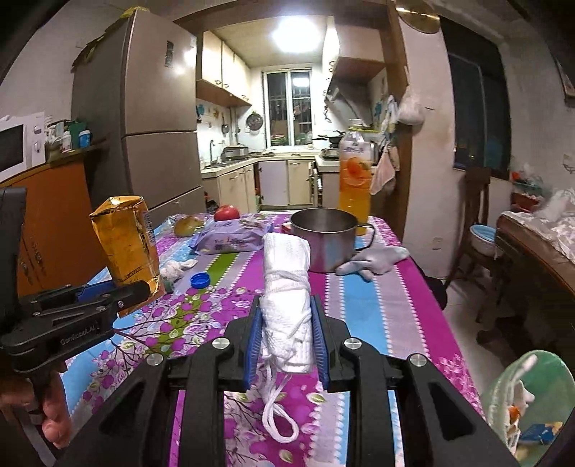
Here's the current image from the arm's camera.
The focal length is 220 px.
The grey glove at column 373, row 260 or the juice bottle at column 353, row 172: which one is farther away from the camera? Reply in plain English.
Between the grey glove at column 373, row 260 and the juice bottle at column 353, row 172, the one lying at greater depth is the juice bottle.
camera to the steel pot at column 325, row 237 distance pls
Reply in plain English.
The camera is separated from the steel pot at column 325, row 237 by 38.8 cm.
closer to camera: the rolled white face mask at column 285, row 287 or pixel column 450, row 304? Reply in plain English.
Measured from the camera, the closer of the rolled white face mask at column 285, row 287 and pixel column 450, row 304 is the rolled white face mask at column 285, row 287.
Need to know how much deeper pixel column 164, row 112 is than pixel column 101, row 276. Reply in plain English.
Relative to the camera, pixel column 164, row 112 is deeper than pixel column 101, row 276 by 39.5 cm.
